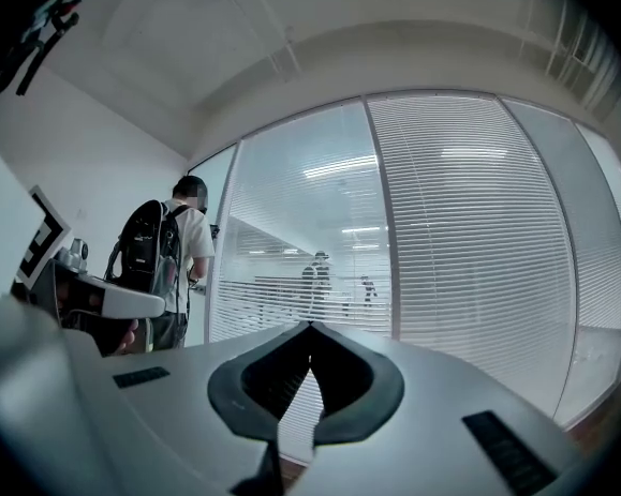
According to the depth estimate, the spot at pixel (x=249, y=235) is 33.5 in from the camera.
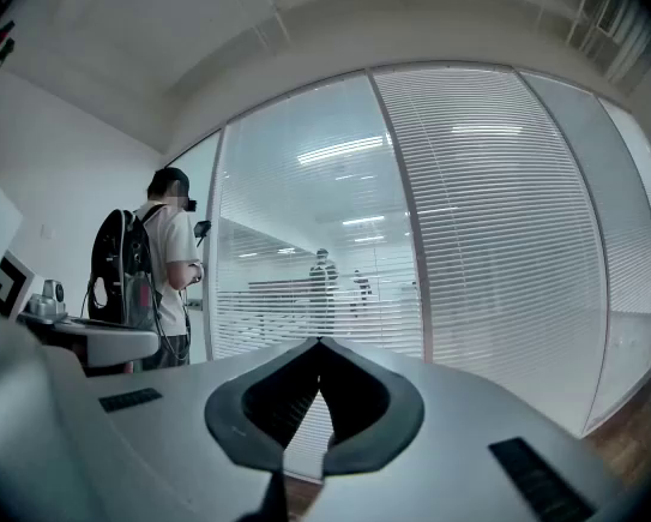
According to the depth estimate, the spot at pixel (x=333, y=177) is 26.9 in from the camera.
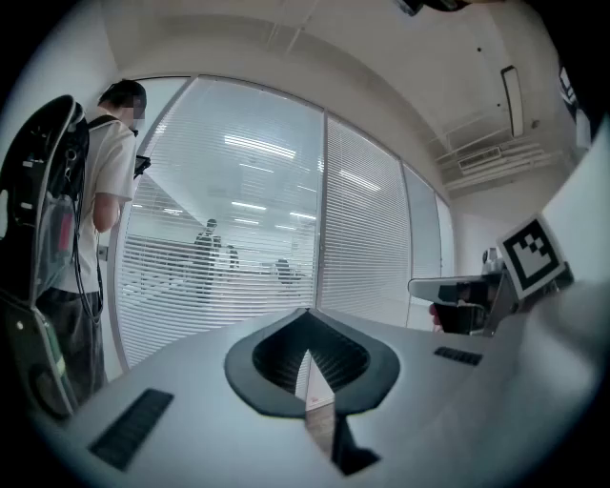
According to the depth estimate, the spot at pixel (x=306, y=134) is 30.2 in from the camera.
